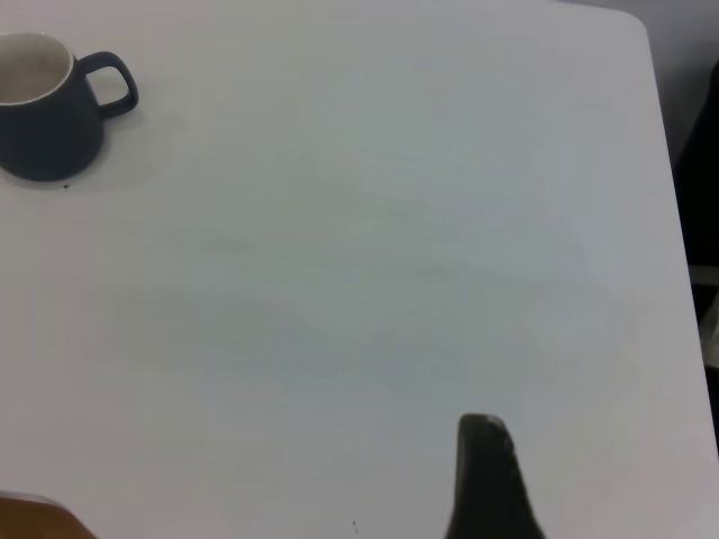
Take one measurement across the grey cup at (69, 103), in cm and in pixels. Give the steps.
Physical span ≈ 10.2 cm
Edges: (69, 51), (69, 177)
Apparent span = 177 − 51 = 126 px
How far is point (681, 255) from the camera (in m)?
0.572
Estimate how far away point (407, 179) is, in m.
0.588
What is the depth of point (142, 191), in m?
0.560
